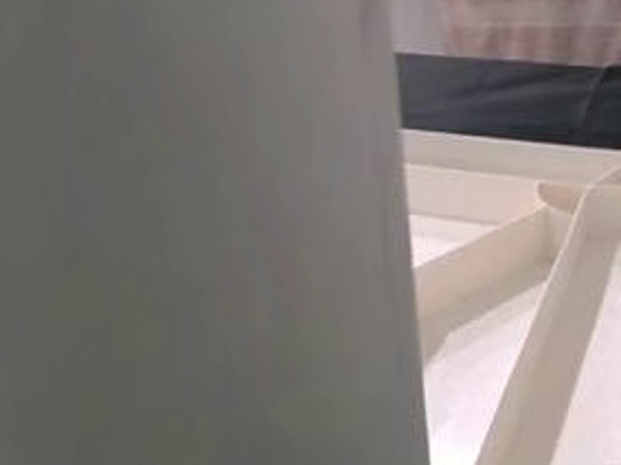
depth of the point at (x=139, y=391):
6.4 cm
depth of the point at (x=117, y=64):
5.4 cm
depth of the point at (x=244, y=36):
5.9 cm
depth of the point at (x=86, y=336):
6.1 cm
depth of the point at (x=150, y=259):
6.1 cm
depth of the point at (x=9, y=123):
5.3 cm
